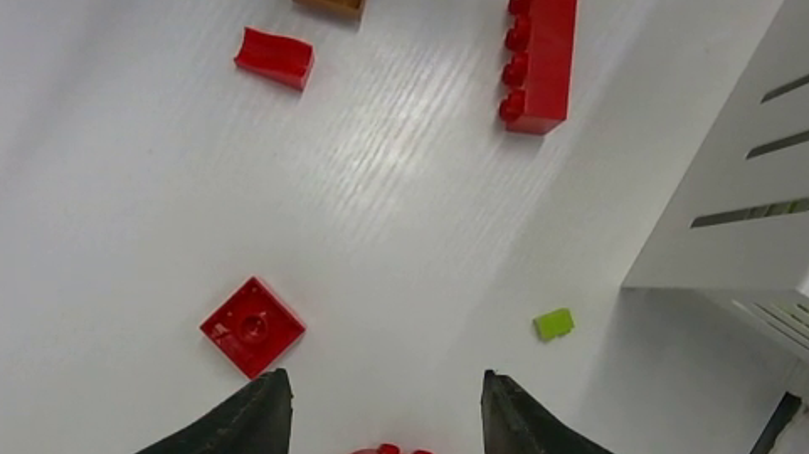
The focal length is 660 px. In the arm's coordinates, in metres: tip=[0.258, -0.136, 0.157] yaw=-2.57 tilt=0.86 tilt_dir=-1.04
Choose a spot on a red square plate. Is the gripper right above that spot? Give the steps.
Red square plate: at (253, 327)
Where the gripper would land: (379, 345)
Error right in the image ~ -0.053 m
Error up in the image ~ 0.009 m
Image right, in the arm's axes = (cos(yaw), sin(yaw)) = (cos(-2.57), sin(-2.57)) = (-0.841, -0.541)
Image up, in the arm's axes = (-sin(yaw), cos(yaw)) = (0.541, -0.841)
Move = error right * image right + error up * image up = -0.053 * (-0.841, -0.541) + 0.009 * (0.541, -0.841) = (0.049, 0.021) m
Target = tip + move = (0.258, -0.136) + (0.049, 0.021) = (0.307, -0.115) m
Length of the move = sqrt(0.049**2 + 0.021**2) = 0.053 m
Lined up (within 0.02 m)? 0.053 >= 0.02, so no
